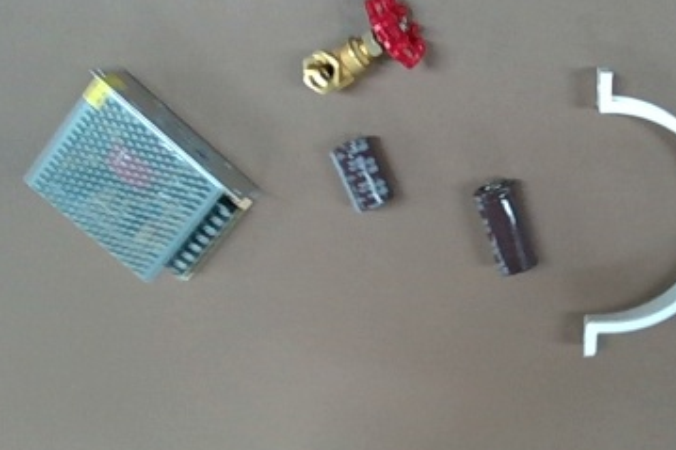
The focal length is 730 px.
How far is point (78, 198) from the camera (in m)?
0.519
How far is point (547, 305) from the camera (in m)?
0.539
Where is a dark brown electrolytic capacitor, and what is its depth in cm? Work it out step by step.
Pixel: (494, 198)
Edge pixels: (491, 181), (518, 271)
Size in the image = sqrt((518 - 491)**2 + (271 - 181)**2) = 94 px
True size ~ 6.5 cm
Distance = focal length * true size / size in the image = 730 * 6.5 / 94 = 50.5 cm
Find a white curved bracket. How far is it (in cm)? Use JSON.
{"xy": [656, 311], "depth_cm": 50.7}
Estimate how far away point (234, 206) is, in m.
0.526
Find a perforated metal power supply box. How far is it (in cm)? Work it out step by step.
Pixel: (125, 170)
Edge pixels: (66, 119), (215, 243)
Size in the image = sqrt((215 - 66)**2 + (243 - 119)**2) = 194 px
True size ~ 12.9 cm
Distance = focal length * true size / size in the image = 730 * 12.9 / 194 = 48.5 cm
